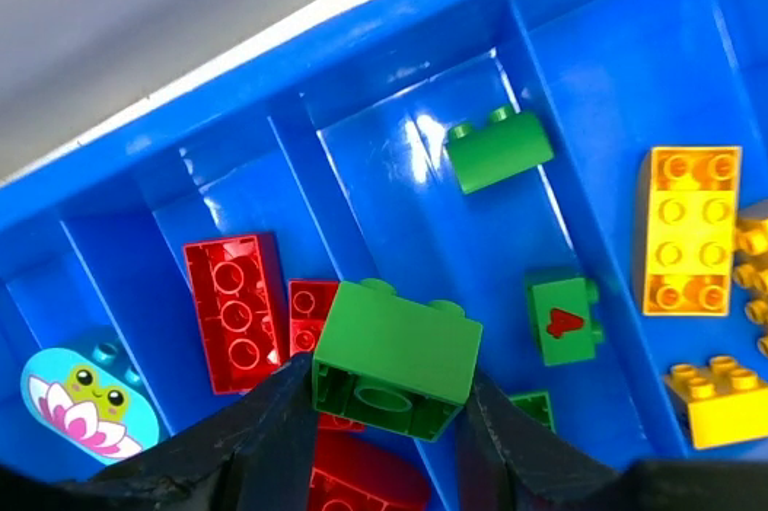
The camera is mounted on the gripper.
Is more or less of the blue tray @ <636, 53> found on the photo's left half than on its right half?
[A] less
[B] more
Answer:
A
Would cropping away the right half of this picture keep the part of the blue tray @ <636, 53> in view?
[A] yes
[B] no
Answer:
B
